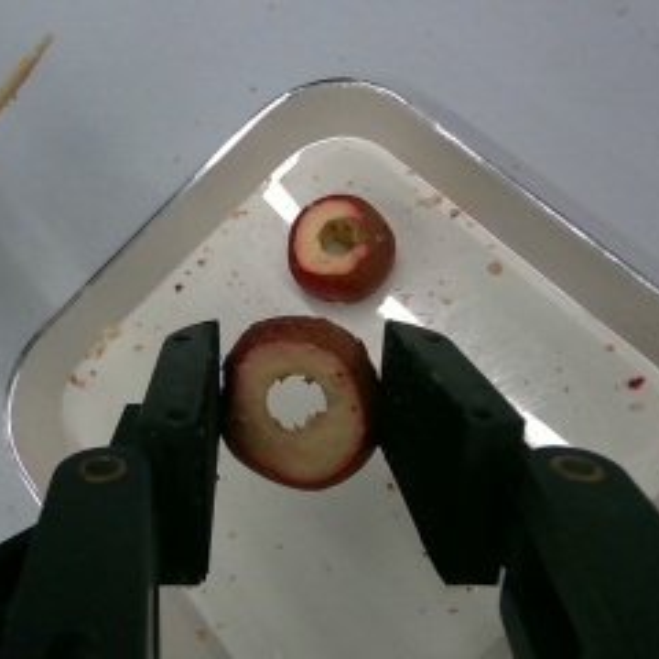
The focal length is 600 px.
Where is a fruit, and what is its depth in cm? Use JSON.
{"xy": [308, 457], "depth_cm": 8.4}
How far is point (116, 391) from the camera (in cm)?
18.6
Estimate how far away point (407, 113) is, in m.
0.162
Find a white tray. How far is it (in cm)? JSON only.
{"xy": [627, 385], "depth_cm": 14.5}
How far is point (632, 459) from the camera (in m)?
0.142
